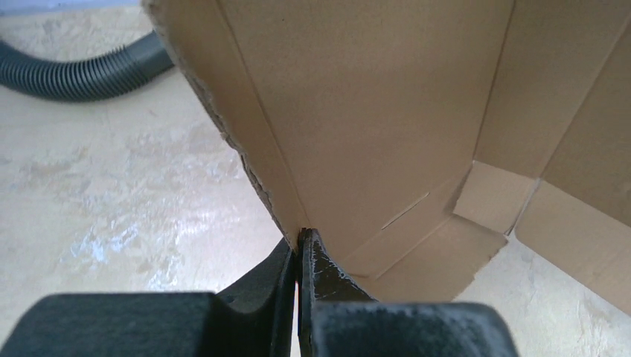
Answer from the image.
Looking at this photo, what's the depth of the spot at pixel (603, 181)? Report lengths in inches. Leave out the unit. 8.6
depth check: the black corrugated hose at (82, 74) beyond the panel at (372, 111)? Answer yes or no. yes
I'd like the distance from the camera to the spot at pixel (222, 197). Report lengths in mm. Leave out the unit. 356
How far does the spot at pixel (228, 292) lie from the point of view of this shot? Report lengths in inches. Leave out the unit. 3.2
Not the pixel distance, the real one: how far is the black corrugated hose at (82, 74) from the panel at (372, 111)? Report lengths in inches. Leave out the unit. 14.2
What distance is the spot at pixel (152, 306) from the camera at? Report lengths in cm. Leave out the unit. 3.4
